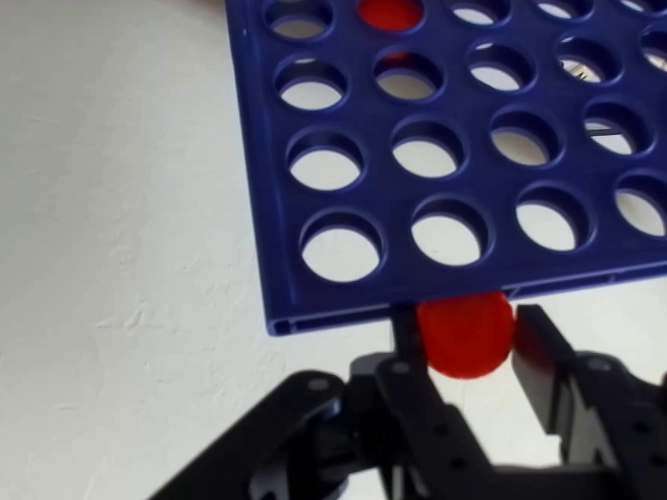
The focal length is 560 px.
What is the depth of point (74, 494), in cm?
21.3
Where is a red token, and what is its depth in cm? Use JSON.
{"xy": [465, 323], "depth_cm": 16.3}
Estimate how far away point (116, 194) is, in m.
0.27
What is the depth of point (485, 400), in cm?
40.7
